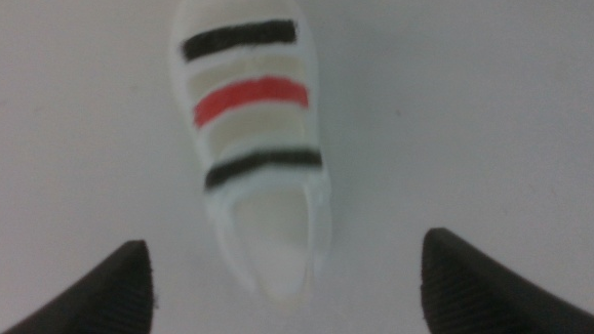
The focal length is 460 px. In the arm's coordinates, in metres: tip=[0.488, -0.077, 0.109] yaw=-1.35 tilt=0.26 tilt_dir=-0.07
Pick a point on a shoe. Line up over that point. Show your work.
Shoe: pixel (252, 139)
Going straight down, the gripper lands at: (278, 207)
Gap right in the image ≈ -0.009 m
Gap up in the image ≈ 0.029 m
Image right, in the arm's axes = (cos(yaw), sin(yaw)) = (cos(-1.35), sin(-1.35)) = (0.219, -0.976)
Image up, in the arm's axes = (-sin(yaw), cos(yaw)) = (0.976, 0.219)
Move = gap right * image right + gap up * image up = -0.009 * (0.219, -0.976) + 0.029 * (0.976, 0.219) = (0.026, 0.015) m
Target = tip + move = (0.488, -0.077) + (0.026, 0.015) = (0.514, -0.062) m
Length of the move = sqrt(0.026^2 + 0.015^2) = 0.030 m
Lined up already (within 0.02 m)? 0.030 >= 0.02, so no
